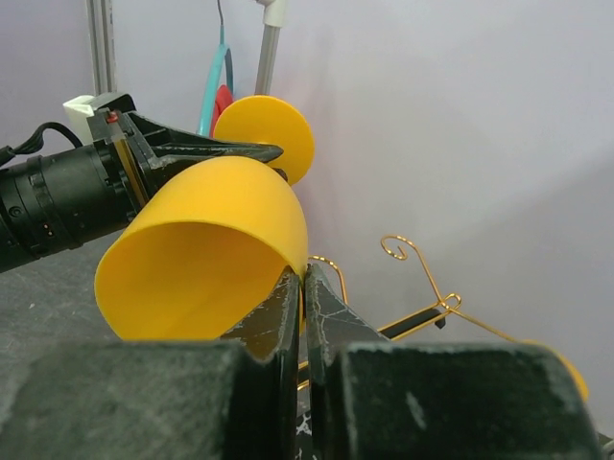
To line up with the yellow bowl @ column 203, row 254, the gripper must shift left.
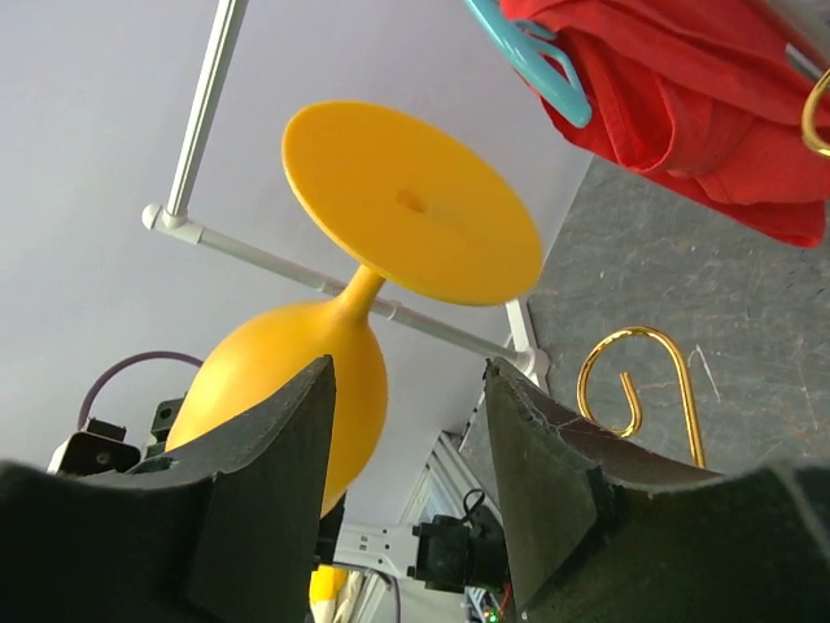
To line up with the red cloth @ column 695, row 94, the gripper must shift right.
